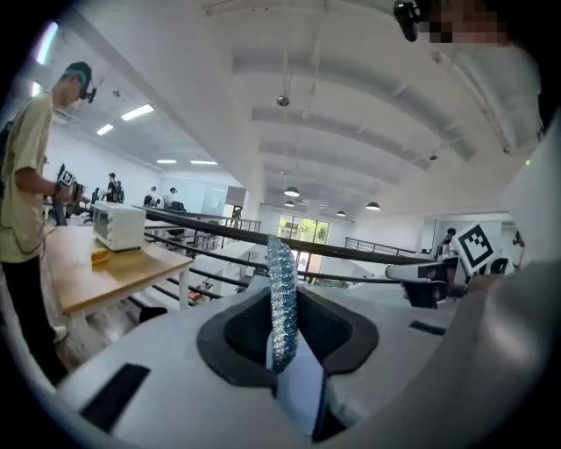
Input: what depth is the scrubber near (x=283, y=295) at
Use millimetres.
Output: Roughly 85 mm from the viewpoint.
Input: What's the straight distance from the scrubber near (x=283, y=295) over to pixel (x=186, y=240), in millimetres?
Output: Estimated: 2824 mm.
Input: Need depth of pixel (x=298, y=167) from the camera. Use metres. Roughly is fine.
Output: 4.95 m from the camera.
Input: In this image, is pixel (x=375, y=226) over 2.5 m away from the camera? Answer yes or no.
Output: Yes.
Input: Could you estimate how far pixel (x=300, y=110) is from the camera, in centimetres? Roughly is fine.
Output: Around 258 cm.
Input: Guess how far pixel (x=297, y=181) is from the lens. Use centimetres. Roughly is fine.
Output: Its depth is about 602 cm.
